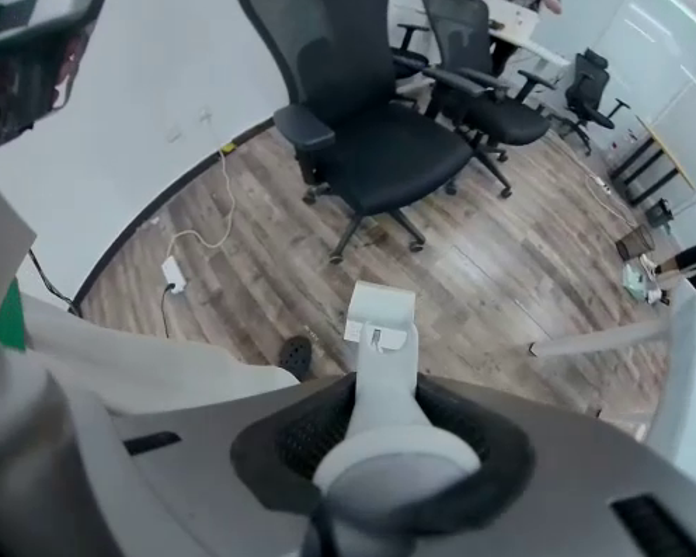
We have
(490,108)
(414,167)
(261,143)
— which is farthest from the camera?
(261,143)

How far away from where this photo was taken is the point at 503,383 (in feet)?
2.383

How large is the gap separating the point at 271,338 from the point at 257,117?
145.4 centimetres

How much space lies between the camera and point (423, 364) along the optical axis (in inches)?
31.61

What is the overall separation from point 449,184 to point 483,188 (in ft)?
0.824

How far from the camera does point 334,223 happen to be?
1.049 metres

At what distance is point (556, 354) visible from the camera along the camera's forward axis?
23.75 inches

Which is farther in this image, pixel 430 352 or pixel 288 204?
pixel 288 204

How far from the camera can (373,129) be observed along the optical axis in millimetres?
654

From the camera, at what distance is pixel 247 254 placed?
1.038 metres

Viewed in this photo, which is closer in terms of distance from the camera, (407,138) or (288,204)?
(407,138)

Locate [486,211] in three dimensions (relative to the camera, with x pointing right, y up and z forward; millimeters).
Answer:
(767, 383, 999)

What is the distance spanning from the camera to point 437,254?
94.5cm

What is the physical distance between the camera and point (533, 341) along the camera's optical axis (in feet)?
2.483

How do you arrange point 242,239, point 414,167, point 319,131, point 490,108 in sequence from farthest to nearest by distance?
point 242,239 → point 490,108 → point 414,167 → point 319,131

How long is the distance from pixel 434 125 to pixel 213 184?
1326mm

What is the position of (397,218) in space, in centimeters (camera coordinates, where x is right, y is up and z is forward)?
(21.6, 26.9, 90.1)

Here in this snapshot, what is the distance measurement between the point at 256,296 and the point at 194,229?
62.7 centimetres

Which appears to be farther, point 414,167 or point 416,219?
point 416,219

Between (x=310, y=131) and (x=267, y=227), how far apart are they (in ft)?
2.491

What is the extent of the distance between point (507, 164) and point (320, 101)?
4.332ft

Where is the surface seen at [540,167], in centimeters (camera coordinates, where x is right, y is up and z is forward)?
(144.4, 86.4, 109.5)

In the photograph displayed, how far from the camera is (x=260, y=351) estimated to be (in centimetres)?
88.4
